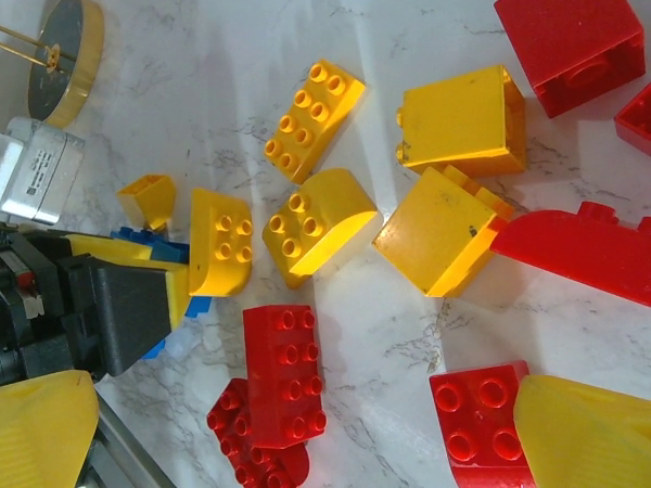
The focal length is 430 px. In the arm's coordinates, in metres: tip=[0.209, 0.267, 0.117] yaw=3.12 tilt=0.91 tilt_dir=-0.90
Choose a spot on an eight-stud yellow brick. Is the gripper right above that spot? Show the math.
Eight-stud yellow brick: at (329, 94)
Where the gripper would land: (453, 369)
Gap right in the picture ≈ -0.059 m
Gap up in the picture ≈ 0.135 m
Picture right, in the arm's axes = (cos(yaw), sin(yaw)) = (cos(3.12), sin(3.12)) = (-1.000, 0.022)
Picture up, in the arm's axes = (-sin(yaw), cos(yaw)) = (-0.022, -1.000)
Move = gap right × picture right + gap up × picture up = -0.059 × (-1.000, 0.022) + 0.135 × (-0.022, -1.000) = (0.056, -0.136) m
New position = tip + move = (0.209, 0.267) + (0.056, -0.136) = (0.265, 0.131) m
Length of the move = √(0.056² + (-0.136)²) = 0.147 m
Lined up (within 0.02 m)? 0.147 ≥ 0.02, so no
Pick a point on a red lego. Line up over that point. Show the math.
Red lego: at (575, 31)
Where the gripper would land: (453, 369)
Gap right in the picture ≈ 0.054 m
Gap up in the picture ≈ 0.106 m
Picture right, in the arm's axes = (cos(yaw), sin(yaw)) = (cos(3.12), sin(3.12)) = (-1.000, 0.022)
Picture up, in the arm's axes = (-sin(yaw), cos(yaw)) = (-0.022, -1.000)
Move = gap right × picture right + gap up × picture up = 0.054 × (-1.000, 0.022) + 0.106 × (-0.022, -1.000) = (-0.056, -0.105) m
New position = tip + move = (0.209, 0.267) + (-0.056, -0.105) = (0.153, 0.162) m
Length of the move = √((-0.056)² + (-0.105)²) = 0.119 m
Lined up already (within 0.02 m)? 0.119 ≥ 0.02, so no
